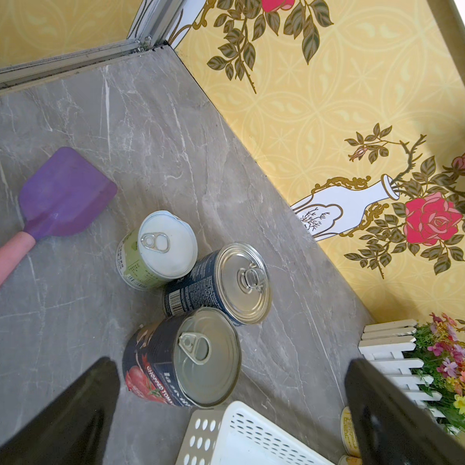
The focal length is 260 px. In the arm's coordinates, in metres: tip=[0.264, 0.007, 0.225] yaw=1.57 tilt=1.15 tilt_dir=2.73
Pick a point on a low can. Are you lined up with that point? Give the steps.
Low can: pixel (157, 250)
Going straight down, the gripper lands at: (69, 379)
Error right in the image ≈ 0.042 m
Error up in the image ≈ 0.116 m
Image right, in the arm's axes = (cos(yaw), sin(yaw)) = (cos(1.57), sin(1.57)) = (0.001, 1.000)
Image up, in the arm's axes = (-sin(yaw), cos(yaw)) = (-1.000, 0.001)
Move = error right * image right + error up * image up = 0.042 * (0.001, 1.000) + 0.116 * (-1.000, 0.001) = (-0.116, 0.042) m
Target = tip + move = (0.264, 0.007) + (-0.116, 0.042) = (0.148, 0.049) m
Distance to move = sqrt((-0.116)^2 + 0.042^2) = 0.123 m
Lined up (within 0.02 m)? 0.123 >= 0.02, so no
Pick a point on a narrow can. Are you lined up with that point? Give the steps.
Narrow can: pixel (183, 354)
Going straight down, the gripper lands at: (69, 379)
Error right in the image ≈ 0.056 m
Error up in the image ≈ 0.017 m
Image right, in the arm's axes = (cos(yaw), sin(yaw)) = (cos(1.57), sin(1.57)) = (0.001, 1.000)
Image up, in the arm's axes = (-sin(yaw), cos(yaw)) = (-1.000, 0.001)
Move = error right * image right + error up * image up = 0.056 * (0.001, 1.000) + 0.017 * (-1.000, 0.001) = (-0.017, 0.056) m
Target = tip + move = (0.264, 0.007) + (-0.017, 0.056) = (0.247, 0.063) m
Distance to move = sqrt((-0.017)^2 + 0.056^2) = 0.059 m
Lined up (within 0.02 m)? 0.059 >= 0.02, so no
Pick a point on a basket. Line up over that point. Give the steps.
Basket: pixel (255, 436)
Going straight down, the gripper lands at: (69, 379)
Error right in the image ≈ 0.223 m
Error up in the image ≈ -0.056 m
Image right, in the arm's axes = (cos(yaw), sin(yaw)) = (cos(1.57), sin(1.57)) = (0.001, 1.000)
Image up, in the arm's axes = (-sin(yaw), cos(yaw)) = (-1.000, 0.001)
Move = error right * image right + error up * image up = 0.223 * (0.001, 1.000) + (-0.056) * (-1.000, 0.001) = (0.056, 0.223) m
Target = tip + move = (0.264, 0.007) + (0.056, 0.223) = (0.320, 0.230) m
Distance to move = sqrt(0.056^2 + 0.223^2) = 0.230 m
Already lined up (within 0.02 m)? 0.230 >= 0.02, so no
